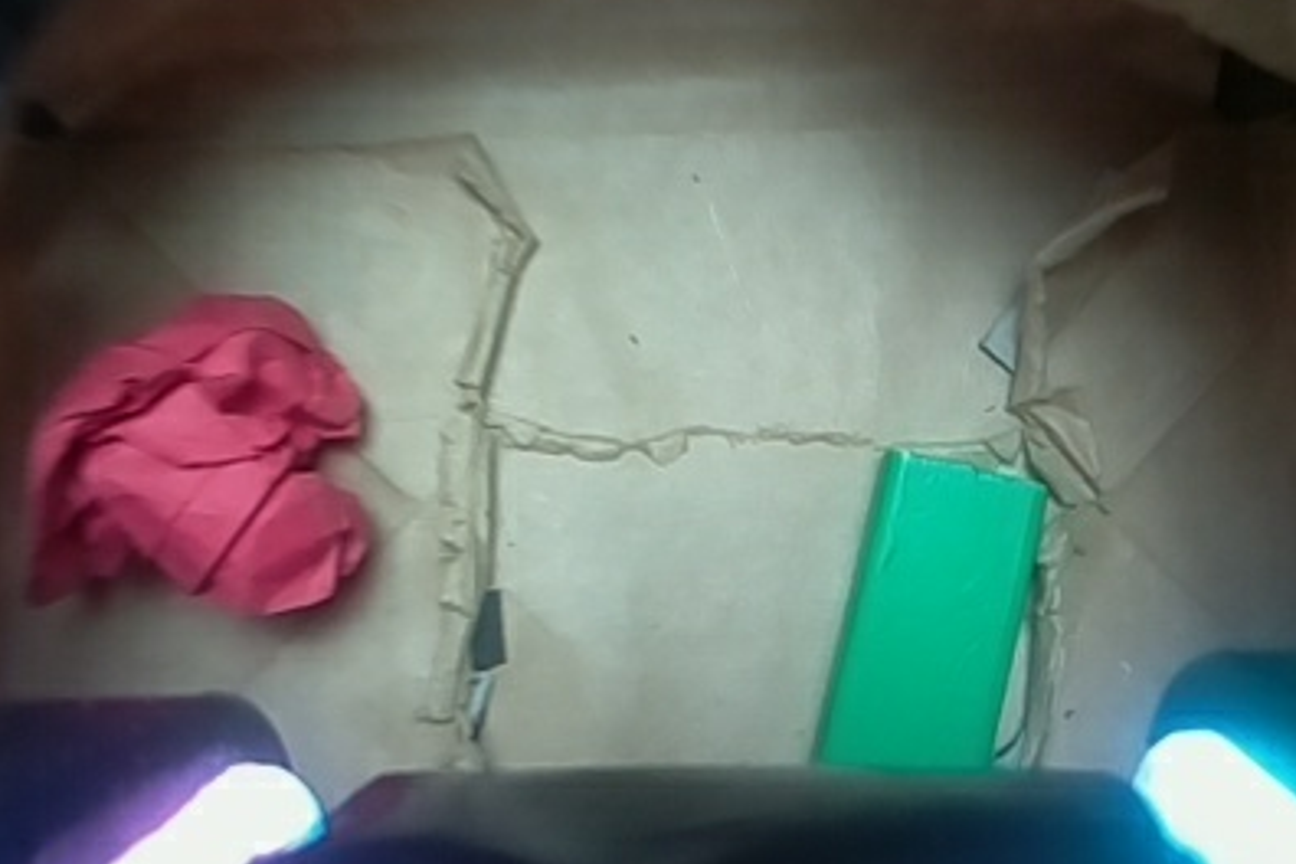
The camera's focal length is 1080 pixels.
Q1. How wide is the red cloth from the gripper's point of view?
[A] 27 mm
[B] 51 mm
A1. B

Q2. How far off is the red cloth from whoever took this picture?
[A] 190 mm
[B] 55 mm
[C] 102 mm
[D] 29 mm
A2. A

